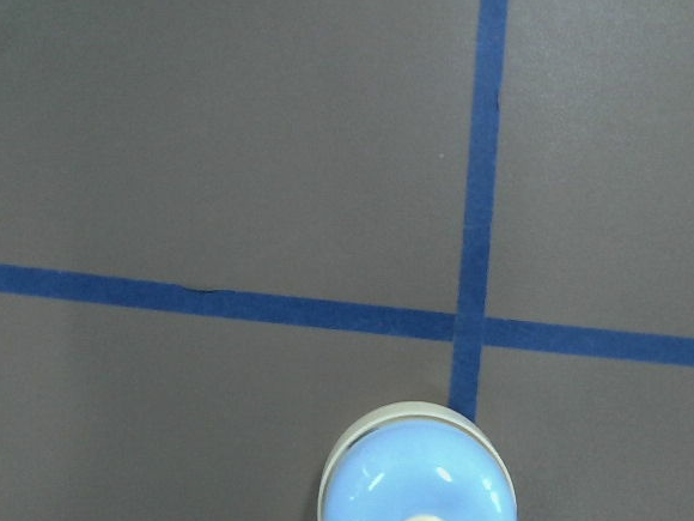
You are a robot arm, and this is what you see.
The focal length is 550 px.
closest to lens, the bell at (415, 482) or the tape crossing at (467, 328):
the bell
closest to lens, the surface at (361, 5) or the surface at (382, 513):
the surface at (382, 513)
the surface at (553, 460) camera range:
19.0 cm
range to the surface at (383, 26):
20.0 cm
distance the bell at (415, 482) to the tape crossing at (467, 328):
5.5 cm
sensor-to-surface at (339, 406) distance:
19.4 cm
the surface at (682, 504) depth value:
18.8 cm
